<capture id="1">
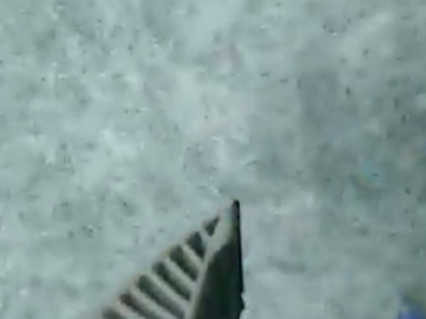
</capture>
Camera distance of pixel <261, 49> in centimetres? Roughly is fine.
Roughly 16 centimeters.
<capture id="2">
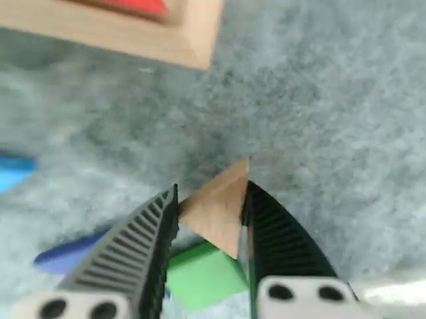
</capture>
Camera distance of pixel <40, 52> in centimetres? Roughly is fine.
Roughly 9 centimeters.
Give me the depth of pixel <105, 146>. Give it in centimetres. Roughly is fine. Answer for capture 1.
Roughly 17 centimeters.
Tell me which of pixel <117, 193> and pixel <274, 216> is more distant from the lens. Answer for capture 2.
Pixel <117, 193>.
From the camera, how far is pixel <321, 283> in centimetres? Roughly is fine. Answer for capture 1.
Roughly 16 centimeters.
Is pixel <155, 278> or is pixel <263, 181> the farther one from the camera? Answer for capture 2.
Pixel <263, 181>.
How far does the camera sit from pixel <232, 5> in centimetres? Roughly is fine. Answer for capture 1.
Roughly 16 centimeters.
